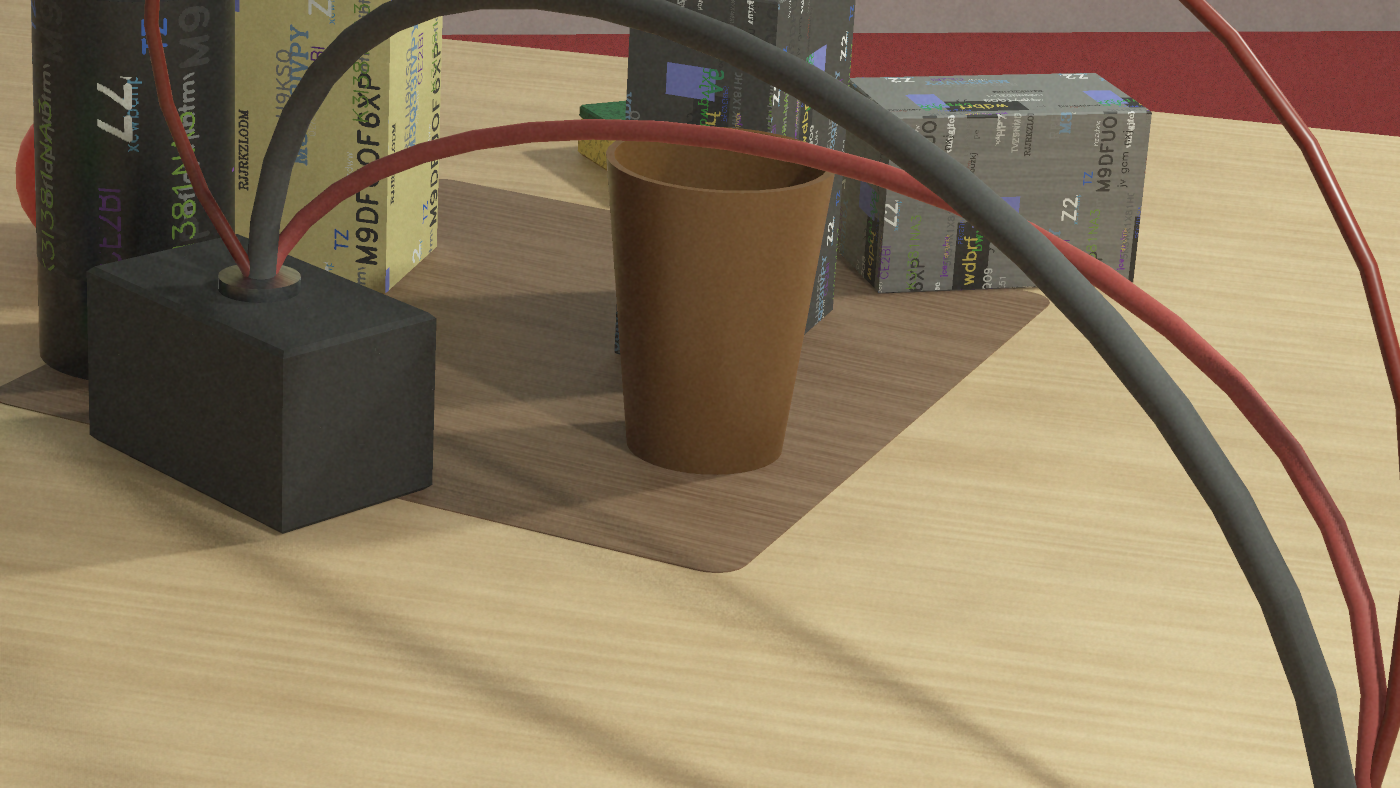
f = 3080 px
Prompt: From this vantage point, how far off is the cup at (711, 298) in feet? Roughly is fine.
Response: 4

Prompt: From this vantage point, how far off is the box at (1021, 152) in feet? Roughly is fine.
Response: 4

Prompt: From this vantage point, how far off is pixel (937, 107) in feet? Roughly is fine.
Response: 4

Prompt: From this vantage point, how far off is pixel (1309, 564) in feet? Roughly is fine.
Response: 4

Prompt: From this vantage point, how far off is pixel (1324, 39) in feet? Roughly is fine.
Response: 15

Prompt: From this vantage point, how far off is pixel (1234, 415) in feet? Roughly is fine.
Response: 4

